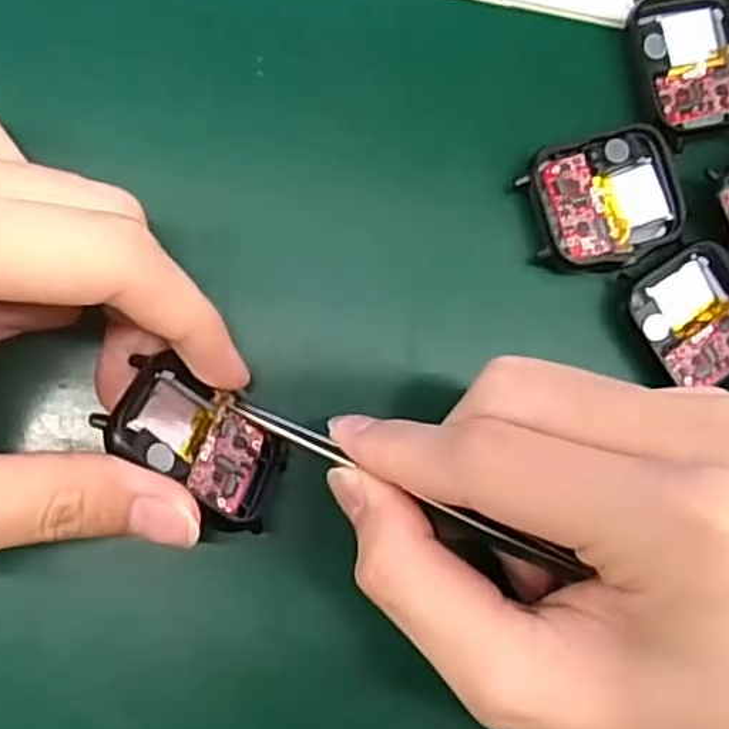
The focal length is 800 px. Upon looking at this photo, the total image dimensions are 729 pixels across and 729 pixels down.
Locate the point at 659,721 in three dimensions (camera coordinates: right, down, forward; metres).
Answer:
(0.062, 0.076, 0.161)

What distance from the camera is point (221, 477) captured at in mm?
200

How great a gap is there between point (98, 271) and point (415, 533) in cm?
9.1

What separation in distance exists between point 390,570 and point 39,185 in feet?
0.386

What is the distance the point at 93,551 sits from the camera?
0.216 meters

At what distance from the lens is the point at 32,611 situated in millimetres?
207

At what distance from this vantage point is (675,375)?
23.2cm

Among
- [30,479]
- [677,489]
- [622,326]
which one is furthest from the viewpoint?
[622,326]

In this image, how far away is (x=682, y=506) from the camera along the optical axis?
0.478ft

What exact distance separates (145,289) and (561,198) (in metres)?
0.125

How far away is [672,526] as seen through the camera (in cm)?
14.6

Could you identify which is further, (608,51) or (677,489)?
(608,51)

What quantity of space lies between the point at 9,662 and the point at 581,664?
0.476ft

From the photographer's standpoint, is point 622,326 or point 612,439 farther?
point 622,326

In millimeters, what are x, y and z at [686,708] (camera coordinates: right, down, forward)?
(67, 72, 158)

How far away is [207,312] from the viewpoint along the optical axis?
0.193 meters

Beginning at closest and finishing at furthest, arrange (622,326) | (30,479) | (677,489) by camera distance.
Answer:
(677,489) → (30,479) → (622,326)

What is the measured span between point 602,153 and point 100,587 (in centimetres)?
18.9

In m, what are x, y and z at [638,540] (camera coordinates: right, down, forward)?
(0.053, 0.034, 0.149)

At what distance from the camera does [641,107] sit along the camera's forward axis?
9.67 inches

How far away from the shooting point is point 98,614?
214 mm
